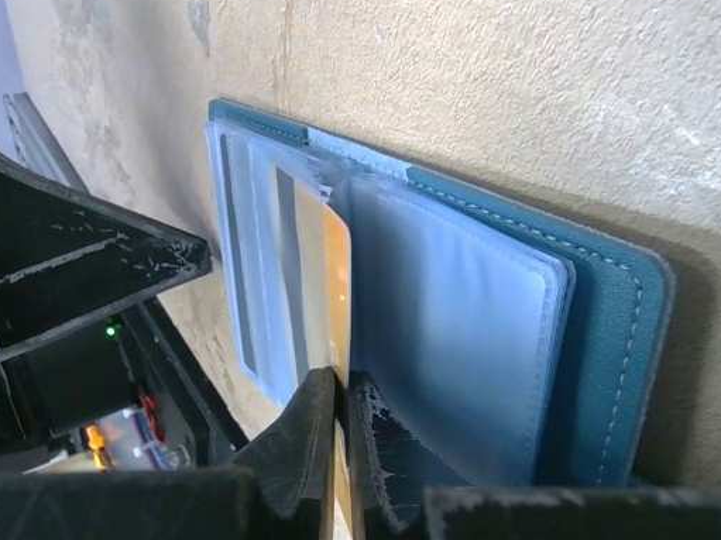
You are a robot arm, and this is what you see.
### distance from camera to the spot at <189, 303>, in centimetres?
Approximately 29.8 centimetres.

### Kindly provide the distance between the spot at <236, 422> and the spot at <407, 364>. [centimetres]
That's roughly 19.6 centimetres.

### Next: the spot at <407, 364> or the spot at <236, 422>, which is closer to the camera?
The spot at <407, 364>, by the look of it.

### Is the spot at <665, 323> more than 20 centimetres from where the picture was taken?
nope

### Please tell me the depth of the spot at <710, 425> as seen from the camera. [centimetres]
Maybe 9.3 centimetres.

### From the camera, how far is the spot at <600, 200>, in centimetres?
I'd estimate 9.7 centimetres.

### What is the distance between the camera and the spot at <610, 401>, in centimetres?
Around 9.6 centimetres.

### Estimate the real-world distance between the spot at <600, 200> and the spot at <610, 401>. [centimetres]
Approximately 3.2 centimetres.

